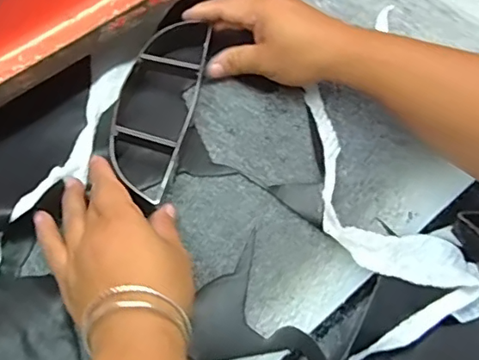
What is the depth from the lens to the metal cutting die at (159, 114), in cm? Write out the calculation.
Opposite edges: (193, 21), (133, 192)
True size across the view ≈ 14.9 cm
Size in the image = sqrt((193 - 133)^2 + (192 - 21)^2) = 181 px
Focal length ≈ 530 px
Distance from the camera = focal length * true size / size in the image = 530 * 14.9 / 181 = 43.6 cm
